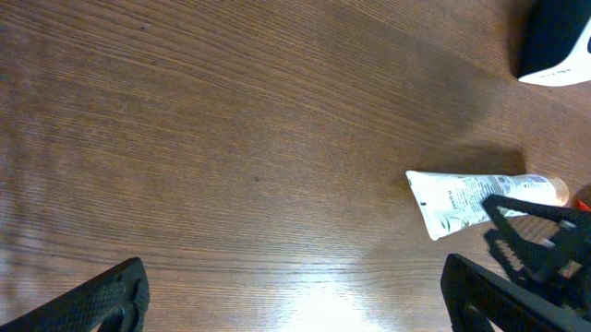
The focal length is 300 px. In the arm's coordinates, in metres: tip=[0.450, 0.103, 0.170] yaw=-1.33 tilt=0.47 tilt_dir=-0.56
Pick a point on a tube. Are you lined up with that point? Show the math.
Tube: pixel (450, 194)
Where the gripper would land: (225, 177)
Offset right in the picture: about 0.241 m
Offset up in the picture: about -0.027 m
Picture right, in the arm's axes = (cos(yaw), sin(yaw)) = (cos(-1.33), sin(-1.33)) = (0.238, -0.971)
Picture up, in the arm's axes = (-sin(yaw), cos(yaw)) = (0.971, 0.238)
Move = offset right * picture right + offset up * picture up = 0.241 * (0.238, -0.971) + (-0.027) * (0.971, 0.238) = (0.031, -0.240) m
Goal = tip + move = (0.450, 0.103) + (0.031, -0.240) = (0.481, -0.137) m
Distance to move = sqrt(0.031^2 + (-0.240)^2) = 0.242 m
Lined up (within 0.02 m)? 0.242 >= 0.02, so no
